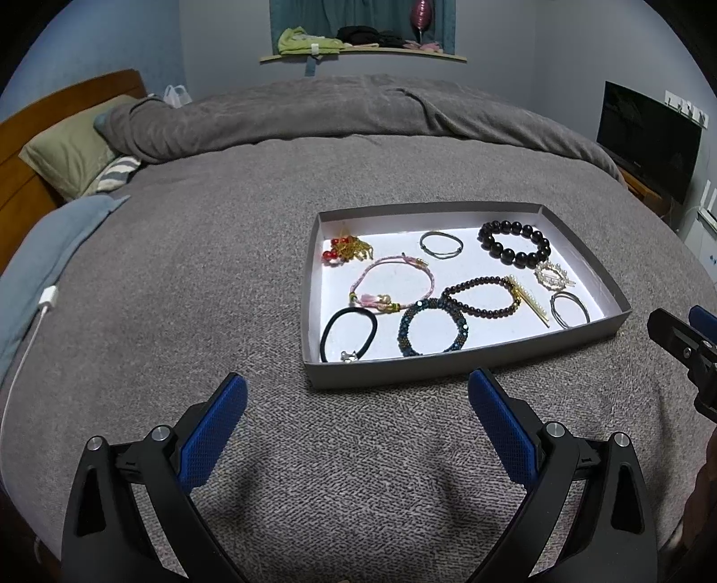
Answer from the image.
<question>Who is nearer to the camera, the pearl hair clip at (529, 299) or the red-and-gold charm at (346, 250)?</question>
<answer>pearl hair clip</answer>
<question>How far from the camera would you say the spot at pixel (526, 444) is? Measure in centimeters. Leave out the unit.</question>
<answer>6.1</answer>
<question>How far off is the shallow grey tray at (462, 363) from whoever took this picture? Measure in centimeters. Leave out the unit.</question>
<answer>16.6</answer>
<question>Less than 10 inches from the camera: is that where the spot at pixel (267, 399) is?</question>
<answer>Yep.</answer>
